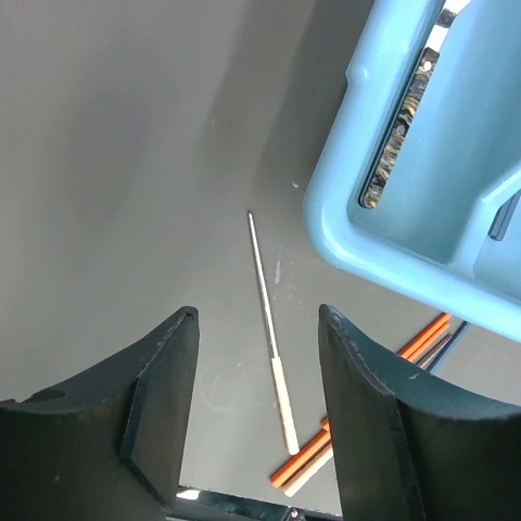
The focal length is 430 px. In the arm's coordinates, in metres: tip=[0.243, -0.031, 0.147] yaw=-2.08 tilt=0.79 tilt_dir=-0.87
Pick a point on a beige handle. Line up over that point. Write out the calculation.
Beige handle: at (278, 375)
Going straight down, the gripper lands at: (191, 264)
Gap right in the image ≈ 0.061 m
Gap up in the image ≈ -0.085 m
Image right, in the arm's axes = (cos(yaw), sin(yaw)) = (cos(-2.08), sin(-2.08)) = (-0.487, -0.873)
Image up, in the arm's axes = (-sin(yaw), cos(yaw)) = (0.873, -0.487)
Move = gap right × image right + gap up × image up = 0.061 × (-0.487, -0.873) + (-0.085) × (0.873, -0.487) = (-0.104, -0.012) m
Goal = tip + move = (0.243, -0.031) + (-0.104, -0.012) = (0.139, -0.043) m
Distance to move = √((-0.104)² + (-0.012)²) = 0.105 m
Already lined up (within 0.02 m)? 0.105 ≥ 0.02, so no
